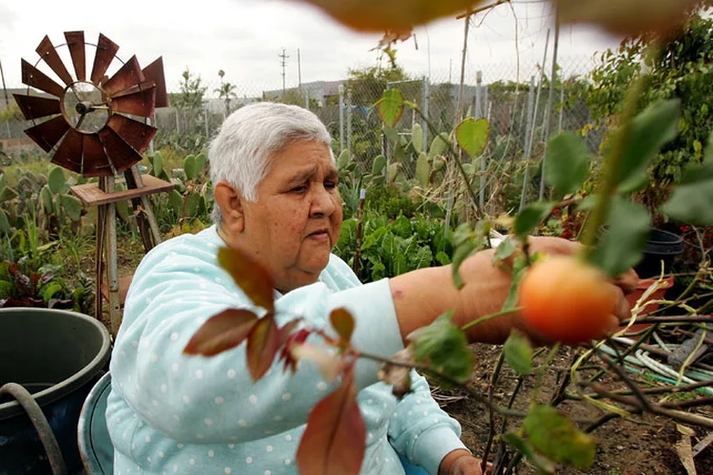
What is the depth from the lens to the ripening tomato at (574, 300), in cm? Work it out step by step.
Opposite edges: (518, 299), (619, 299)
Physical size parallel to the image plane ≈ 3.4 cm
Apparent size = 619 - 518 = 101 px
Focal length ≈ 520 px
Depth = focal length · physical size / apparent size = 520 · 3.4 / 101 = 17.5 cm
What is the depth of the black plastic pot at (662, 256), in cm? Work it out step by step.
Opposite edges: (663, 229), (644, 278)
Physical size parallel to the image plane ≈ 29.4 cm
Apparent size = √((663 - 644)² + (278 - 229)²) = 53 px
Depth = focal length · physical size / apparent size = 520 · 29.4 / 53 = 288.5 cm
